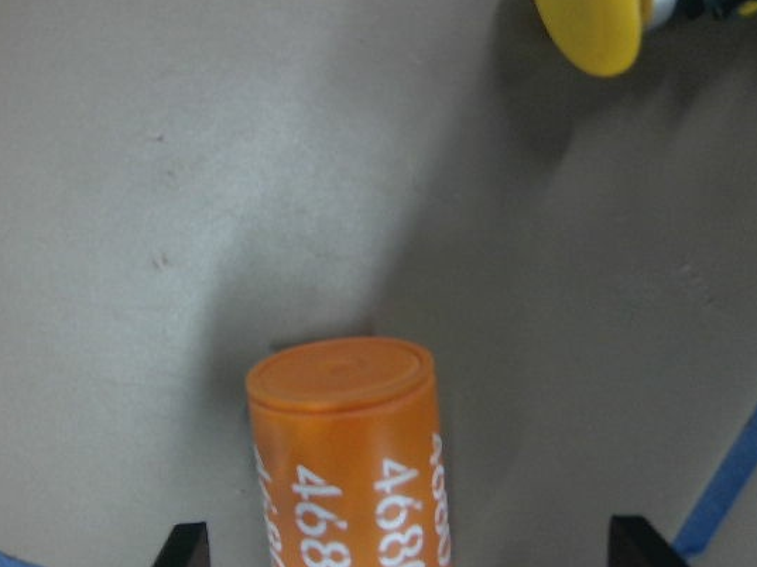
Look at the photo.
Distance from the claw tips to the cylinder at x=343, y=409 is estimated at 39 millimetres.
